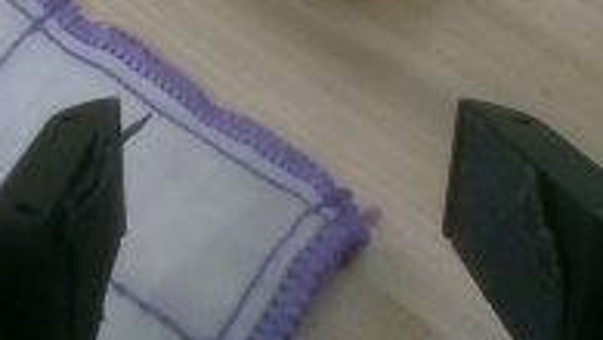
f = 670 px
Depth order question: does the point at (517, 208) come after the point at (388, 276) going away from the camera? No.
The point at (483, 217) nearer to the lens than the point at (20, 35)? Yes.
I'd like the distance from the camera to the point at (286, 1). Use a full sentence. Seen from the camera, the point at (286, 1) lies at a depth of 16.1 centimeters.
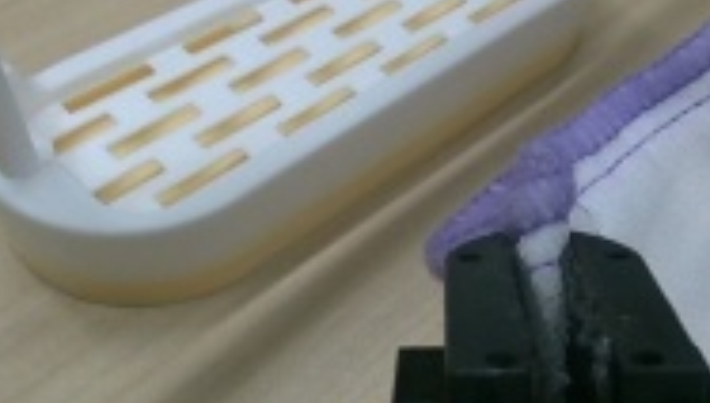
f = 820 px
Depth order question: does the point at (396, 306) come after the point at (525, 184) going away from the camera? Yes.
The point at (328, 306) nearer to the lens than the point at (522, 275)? No.
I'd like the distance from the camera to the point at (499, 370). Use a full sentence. Seen from the camera, the point at (499, 370) lies at a depth of 7.4 centimeters.
